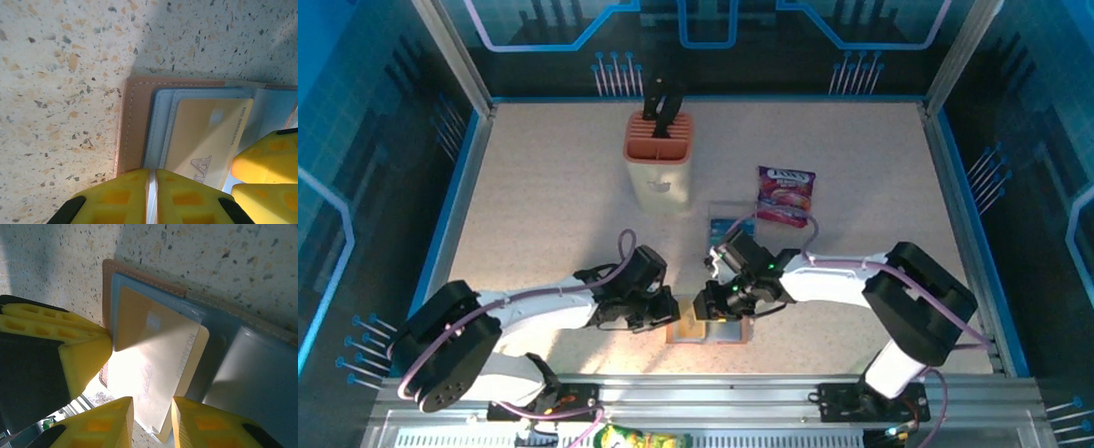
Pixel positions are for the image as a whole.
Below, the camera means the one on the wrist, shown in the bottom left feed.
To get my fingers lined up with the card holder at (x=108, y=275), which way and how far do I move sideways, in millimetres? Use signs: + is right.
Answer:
-28
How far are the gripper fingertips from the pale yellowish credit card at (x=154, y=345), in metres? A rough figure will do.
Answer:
0.03
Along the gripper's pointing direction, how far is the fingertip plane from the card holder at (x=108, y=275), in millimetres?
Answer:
52
